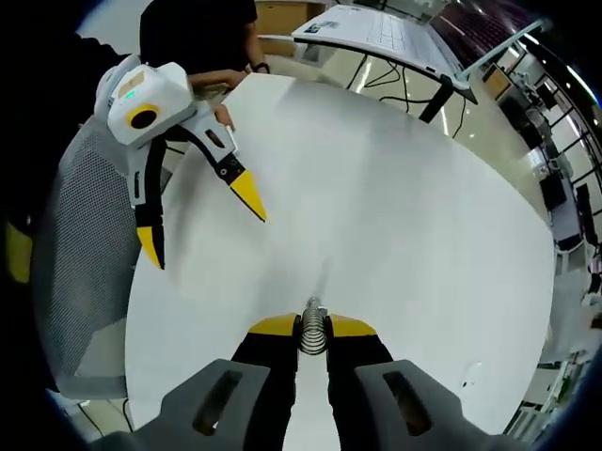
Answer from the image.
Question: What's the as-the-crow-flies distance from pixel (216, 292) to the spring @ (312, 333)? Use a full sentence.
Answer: The distance of pixel (216, 292) from the spring @ (312, 333) is about 15.9 centimetres.

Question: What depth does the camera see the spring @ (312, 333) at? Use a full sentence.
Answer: The range from the camera to the spring @ (312, 333) is 10.0 centimetres.

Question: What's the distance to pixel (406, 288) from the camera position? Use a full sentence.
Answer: In camera coordinates, pixel (406, 288) has a depth of 23.1 centimetres.

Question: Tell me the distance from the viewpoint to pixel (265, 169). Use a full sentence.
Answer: Looking through the camera, pixel (265, 169) is about 25.8 centimetres away.

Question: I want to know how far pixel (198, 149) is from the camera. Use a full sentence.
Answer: Measured from the camera, pixel (198, 149) is 26.0 centimetres away.

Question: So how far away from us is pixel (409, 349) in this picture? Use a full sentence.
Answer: From where the picture was taken, pixel (409, 349) is about 20.9 centimetres away.

